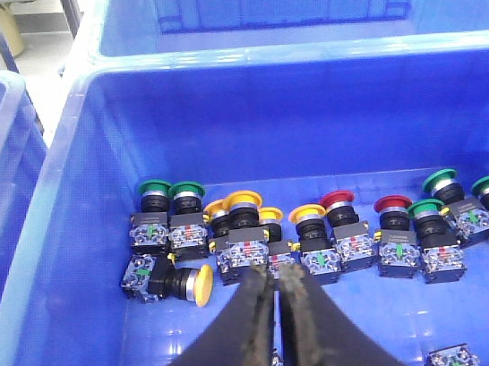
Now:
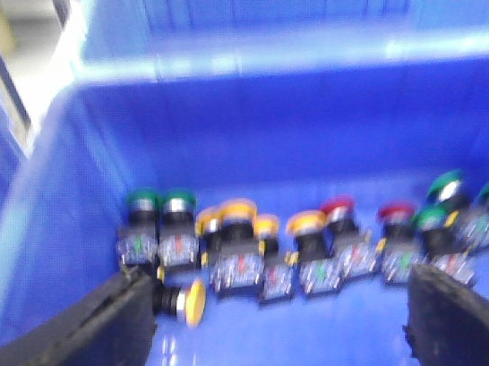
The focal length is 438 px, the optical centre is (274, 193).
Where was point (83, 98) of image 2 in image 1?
[102, 86]
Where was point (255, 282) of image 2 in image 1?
[260, 266]
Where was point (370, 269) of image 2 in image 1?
[368, 255]
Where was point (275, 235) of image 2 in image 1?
[278, 223]
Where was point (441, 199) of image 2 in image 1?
[435, 191]
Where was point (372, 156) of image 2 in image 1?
[371, 150]
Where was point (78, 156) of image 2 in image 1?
[97, 142]
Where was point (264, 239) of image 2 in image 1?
[268, 226]
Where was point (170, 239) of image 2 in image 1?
[180, 224]
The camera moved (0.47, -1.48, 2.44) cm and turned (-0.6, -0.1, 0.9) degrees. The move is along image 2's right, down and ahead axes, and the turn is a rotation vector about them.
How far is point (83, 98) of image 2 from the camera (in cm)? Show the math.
Match in image 1: (102, 86)
Lens distortion: small
With the camera's turn undone = (102, 86) rotated by (0.6, 0.1, -0.9) degrees = (101, 84)
Parallax in x = 101 − 83 = 18 px
Pixels from centre = 101 − 274 = -173 px
Depth = (focal length × move right − pixels from centre × move ahead) / parallax = (438 × 0.47 − (-173) × 2.44) / 18 = (205.86 − (-422.12)) / 18 = 627.98 / 18 = 34.9 cm
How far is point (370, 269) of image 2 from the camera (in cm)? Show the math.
Match in image 1: (368, 255)
Lens distortion: small
With the camera's turn undone = (368, 255) rotated by (0.6, 0.1, -0.9) degrees = (370, 249)
Parallax in y = 249 − 269 = -20 px
Pixels from centre = 249 − 193 = 56 px
Depth = (focal length × move down − pixels from centre × move ahead) / parallax = (438 × (-1.48) − 56 × 2.44) / (-20) = (-648.24 − 136.64) / (-20) = -784.88 / (-20) = 39.2 cm
